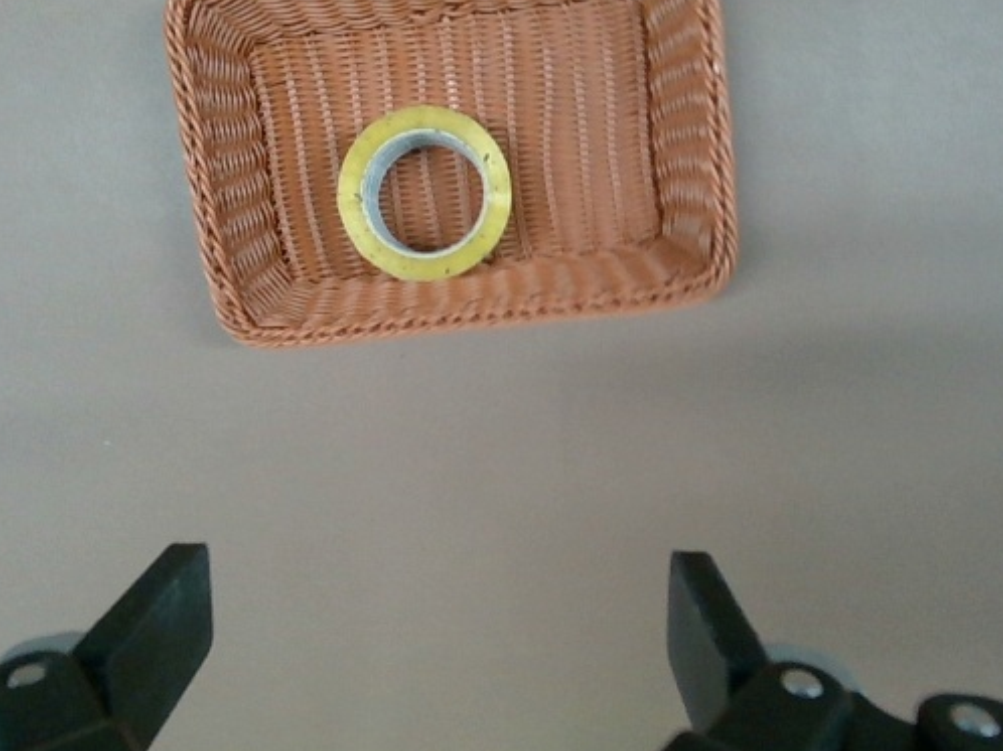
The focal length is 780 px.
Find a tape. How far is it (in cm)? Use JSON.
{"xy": [359, 196], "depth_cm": 50.1}
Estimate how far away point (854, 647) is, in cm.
61.2
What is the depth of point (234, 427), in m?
0.593
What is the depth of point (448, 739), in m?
0.632
